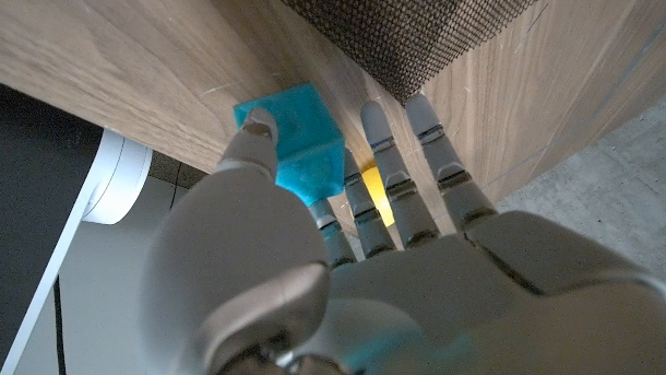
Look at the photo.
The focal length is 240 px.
Guess how far the netting at x=425, y=36 is from the lens.
A. 0.354 meters B. 0.174 meters
B
Find the depth of the spot at x=404, y=62.
A. 0.118 meters B. 0.049 meters C. 0.184 meters D. 0.076 meters
C
closest to cam between the spot at x=190, y=43 and the spot at x=451, y=53?
A. the spot at x=451, y=53 B. the spot at x=190, y=43
B
Of the spot at x=139, y=135 and the spot at x=508, y=106, which has the smaller depth?
A. the spot at x=139, y=135 B. the spot at x=508, y=106
A
Measure the straight-line distance from the netting at x=425, y=36 to the spot at x=113, y=103.
A. 0.110 meters B. 0.195 meters C. 0.062 meters D. 0.347 meters
B
Please report the distance between the lens and the spot at x=113, y=103.
A. 0.058 meters B. 0.125 meters C. 0.267 meters D. 0.027 meters
B
Estimate the distance from the camera to the spot at x=157, y=24.
A. 0.014 meters B. 0.027 meters C. 0.055 meters D. 0.110 meters
D
